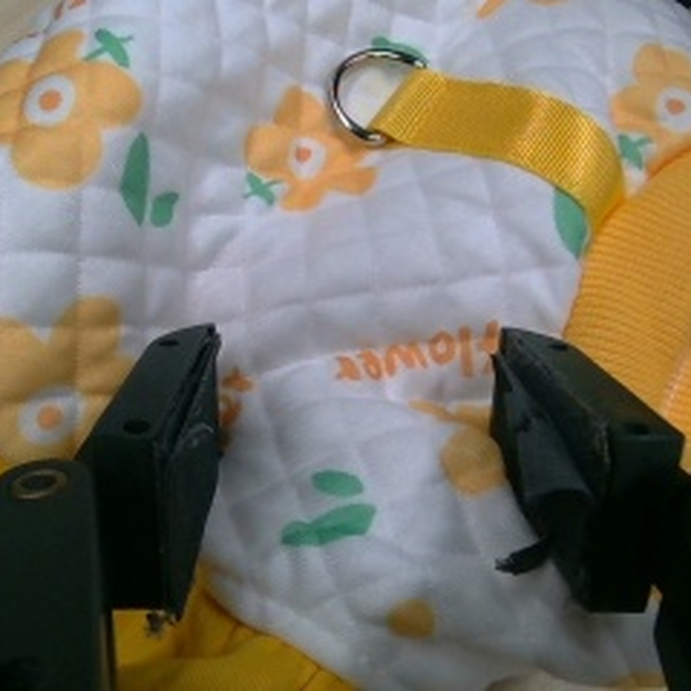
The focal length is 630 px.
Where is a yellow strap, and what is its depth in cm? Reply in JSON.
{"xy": [505, 122], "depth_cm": 10.9}
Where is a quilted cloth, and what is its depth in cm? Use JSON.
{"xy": [128, 194], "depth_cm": 10.9}
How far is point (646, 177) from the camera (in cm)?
11.1
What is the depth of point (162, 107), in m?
0.11
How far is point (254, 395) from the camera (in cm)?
10.0
